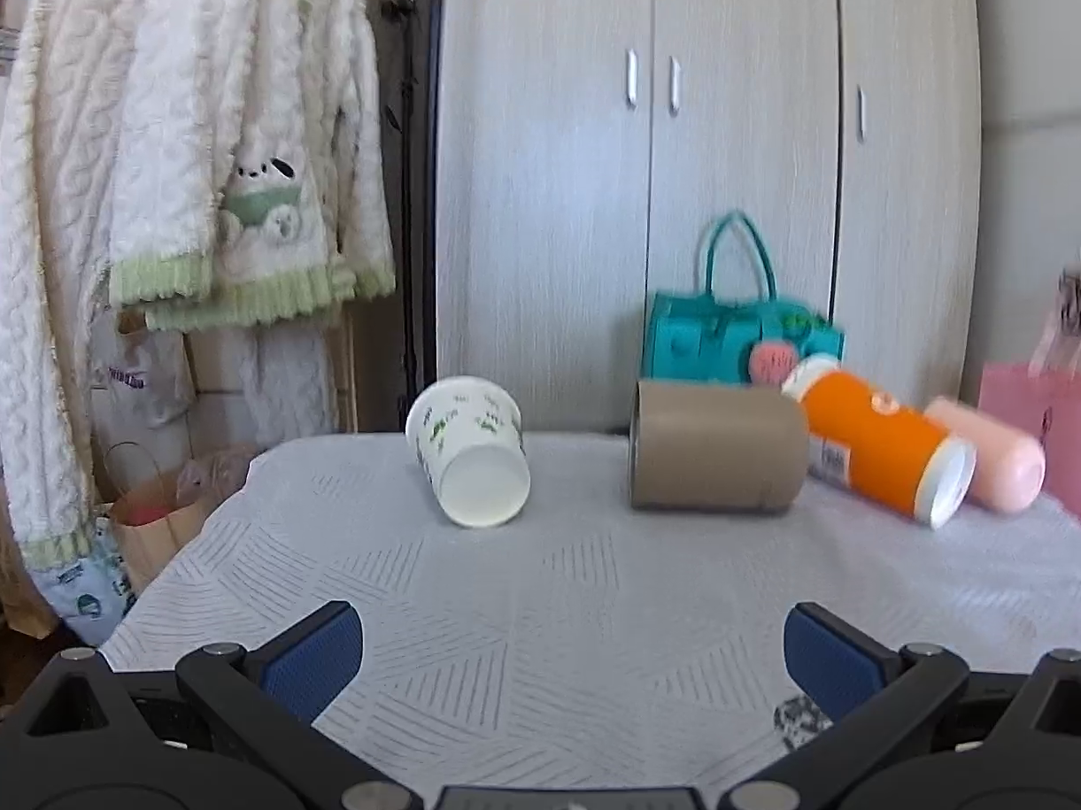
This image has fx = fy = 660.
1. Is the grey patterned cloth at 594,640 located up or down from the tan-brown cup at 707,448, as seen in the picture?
Down
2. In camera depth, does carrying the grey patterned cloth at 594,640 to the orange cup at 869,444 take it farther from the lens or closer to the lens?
Farther
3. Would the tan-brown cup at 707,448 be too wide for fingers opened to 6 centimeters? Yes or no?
Yes
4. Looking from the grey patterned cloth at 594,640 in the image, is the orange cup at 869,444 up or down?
Up
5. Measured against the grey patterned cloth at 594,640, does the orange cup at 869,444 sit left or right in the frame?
Right
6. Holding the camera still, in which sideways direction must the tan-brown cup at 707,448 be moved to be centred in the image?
Left
